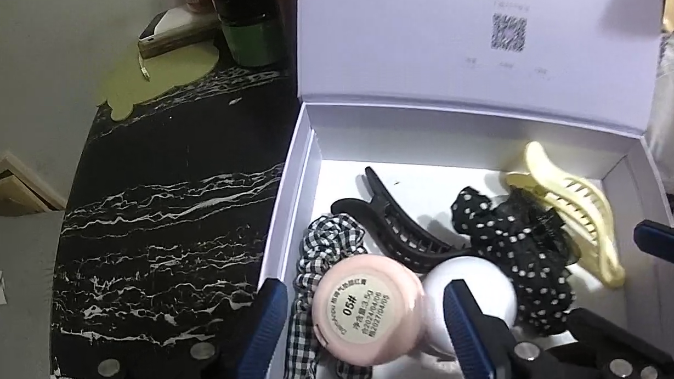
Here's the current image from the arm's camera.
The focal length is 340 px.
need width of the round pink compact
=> 4.8 centimeters
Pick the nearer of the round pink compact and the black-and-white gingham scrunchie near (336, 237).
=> the round pink compact
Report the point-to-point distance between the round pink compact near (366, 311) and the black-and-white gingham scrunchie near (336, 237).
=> 5.4 centimeters
